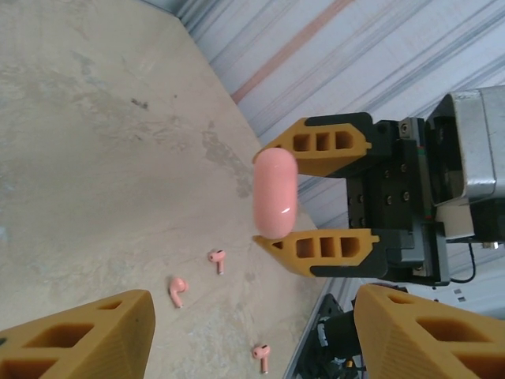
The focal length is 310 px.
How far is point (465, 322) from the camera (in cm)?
6.9
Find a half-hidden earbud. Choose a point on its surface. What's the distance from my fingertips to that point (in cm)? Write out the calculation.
Where the fingertips would meet: pixel (252, 299), depth: about 9.4 cm
Half-hidden earbud: pixel (177, 284), depth: about 33.6 cm
Ahead = object depth - fingertip depth = 33.6 - 9.4 = 24.2 cm
Right of the fingertips: about -7.9 cm
Down from the fingertips: about 7.2 cm
Distance = sqrt(ahead^2 + right^2 + down^2) = sqrt(24.2^2 + (-7.9)^2 + 7.2^2) = 26.5 cm
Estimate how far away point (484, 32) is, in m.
0.582
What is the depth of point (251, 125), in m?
0.820
